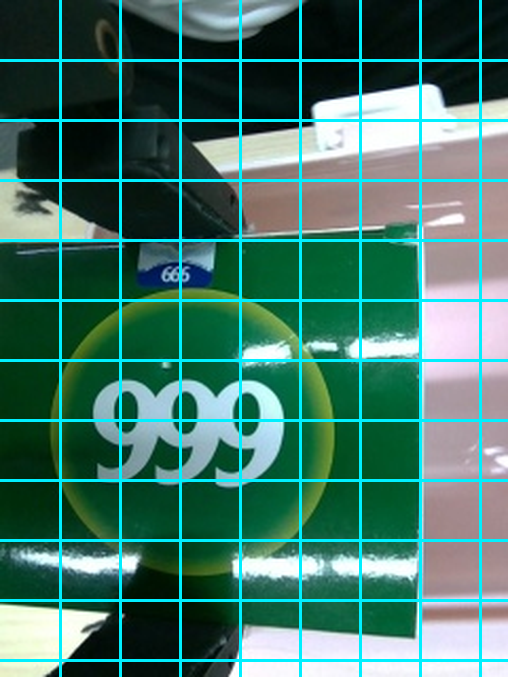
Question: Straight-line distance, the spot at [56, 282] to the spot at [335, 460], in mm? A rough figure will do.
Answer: Roughly 64 millimeters in a straight line.

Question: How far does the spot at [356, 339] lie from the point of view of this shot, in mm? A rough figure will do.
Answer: Somewhere near 80 millimeters.

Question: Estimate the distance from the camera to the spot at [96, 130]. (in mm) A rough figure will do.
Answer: Close to 67 millimeters.

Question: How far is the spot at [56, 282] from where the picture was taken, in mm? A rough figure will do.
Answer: It's about 92 millimeters away.

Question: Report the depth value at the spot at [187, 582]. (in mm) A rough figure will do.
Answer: I'd estimate 81 millimeters.

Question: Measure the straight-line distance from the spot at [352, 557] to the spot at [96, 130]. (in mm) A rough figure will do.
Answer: Straight line: 78 millimeters.

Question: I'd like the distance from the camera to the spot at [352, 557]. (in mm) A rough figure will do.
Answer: 76 millimeters.

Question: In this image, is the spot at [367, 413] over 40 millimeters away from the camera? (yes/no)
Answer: yes

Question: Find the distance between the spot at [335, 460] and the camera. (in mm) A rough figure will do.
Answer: That's 78 millimeters.

